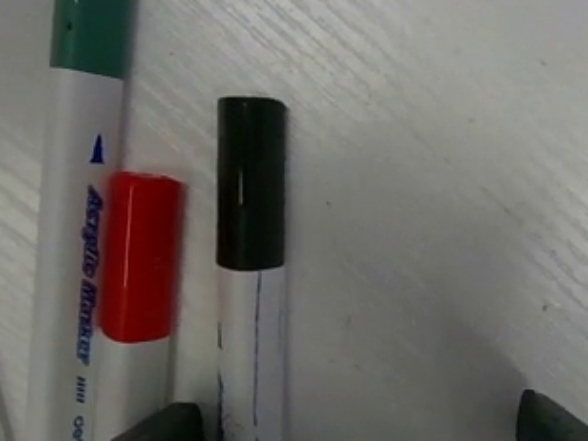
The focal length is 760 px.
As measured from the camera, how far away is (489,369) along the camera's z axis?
0.14 m

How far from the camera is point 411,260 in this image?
5.59 inches

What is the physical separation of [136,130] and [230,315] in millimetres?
38

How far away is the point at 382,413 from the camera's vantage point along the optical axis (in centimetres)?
14.5

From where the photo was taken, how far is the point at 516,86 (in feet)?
0.45

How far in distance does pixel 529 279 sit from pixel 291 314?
0.05m

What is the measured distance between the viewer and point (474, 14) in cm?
13.7

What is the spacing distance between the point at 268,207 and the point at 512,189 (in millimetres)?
45

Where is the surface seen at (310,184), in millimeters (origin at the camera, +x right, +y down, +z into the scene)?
(3, -6, 143)

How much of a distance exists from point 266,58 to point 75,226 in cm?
4.6

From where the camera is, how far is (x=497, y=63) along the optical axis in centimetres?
13.7

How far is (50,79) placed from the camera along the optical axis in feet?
0.46

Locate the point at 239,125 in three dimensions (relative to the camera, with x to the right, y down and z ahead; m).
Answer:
(-0.009, -0.016, 0.137)

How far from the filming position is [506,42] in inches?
5.39

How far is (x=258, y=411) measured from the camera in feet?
0.47

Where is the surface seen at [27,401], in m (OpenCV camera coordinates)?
(-0.052, 0.036, 0.150)

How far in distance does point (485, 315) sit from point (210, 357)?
54 millimetres
